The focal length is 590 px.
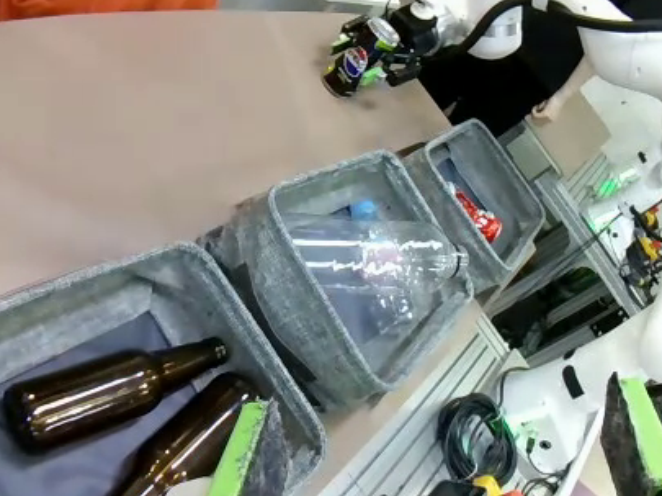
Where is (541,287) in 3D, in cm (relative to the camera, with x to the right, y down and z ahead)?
(82.3, 15.4, 221.4)

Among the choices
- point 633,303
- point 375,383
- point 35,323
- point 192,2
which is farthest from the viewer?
point 633,303

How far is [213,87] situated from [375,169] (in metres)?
0.24

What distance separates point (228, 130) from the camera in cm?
73.4

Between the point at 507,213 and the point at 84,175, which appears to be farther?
the point at 507,213

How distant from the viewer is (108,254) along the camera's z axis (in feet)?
1.74

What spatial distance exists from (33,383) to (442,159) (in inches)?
31.67

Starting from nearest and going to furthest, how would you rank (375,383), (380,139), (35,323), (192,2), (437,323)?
(35,323) < (375,383) < (437,323) < (192,2) < (380,139)

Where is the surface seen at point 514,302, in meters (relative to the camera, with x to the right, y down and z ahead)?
(0.662, 0.195, 2.069)

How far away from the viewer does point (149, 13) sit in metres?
0.74

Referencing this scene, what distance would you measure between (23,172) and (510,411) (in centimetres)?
82.9

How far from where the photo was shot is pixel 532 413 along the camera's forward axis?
935 millimetres

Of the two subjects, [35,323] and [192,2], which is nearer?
[35,323]

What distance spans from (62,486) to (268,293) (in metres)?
0.24

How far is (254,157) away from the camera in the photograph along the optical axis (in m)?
0.74

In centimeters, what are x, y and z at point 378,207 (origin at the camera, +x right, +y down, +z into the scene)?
(6.2, -5.3, 77.3)

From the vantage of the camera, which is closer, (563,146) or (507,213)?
(507,213)

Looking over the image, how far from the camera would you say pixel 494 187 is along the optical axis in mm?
1039

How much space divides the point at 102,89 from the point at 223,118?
0.553 feet

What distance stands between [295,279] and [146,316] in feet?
0.44

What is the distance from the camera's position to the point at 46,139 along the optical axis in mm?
540

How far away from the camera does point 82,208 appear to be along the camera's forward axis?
53.3 centimetres

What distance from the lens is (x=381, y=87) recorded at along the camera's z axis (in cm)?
110.2
